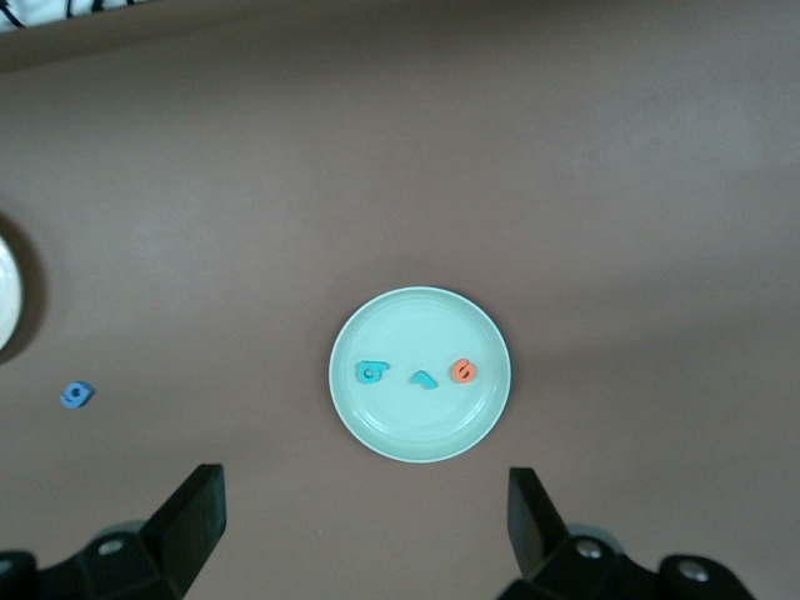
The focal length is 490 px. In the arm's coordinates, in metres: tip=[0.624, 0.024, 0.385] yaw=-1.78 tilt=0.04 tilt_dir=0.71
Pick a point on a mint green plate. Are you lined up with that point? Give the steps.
Mint green plate: pixel (415, 330)
Where the gripper would land: (402, 324)
Gap right in the image ~ 0.015 m
Gap up in the image ~ -0.007 m
Image right, in the arm's axes = (cos(yaw), sin(yaw)) = (cos(-1.78), sin(-1.78)) = (-0.208, -0.978)
Image up, in the arm's axes = (-sin(yaw), cos(yaw)) = (0.978, -0.208)
Move = gap right * image right + gap up * image up = 0.015 * (-0.208, -0.978) + (-0.007) * (0.978, -0.208) = (-0.010, -0.013) m
Goal = tip + move = (0.624, 0.024) + (-0.010, -0.013) = (0.614, 0.011) m
Distance to move = sqrt((-0.010)**2 + (-0.013)**2) = 0.016 m
Lined up (within 0.02 m)? 0.016 < 0.02, so yes
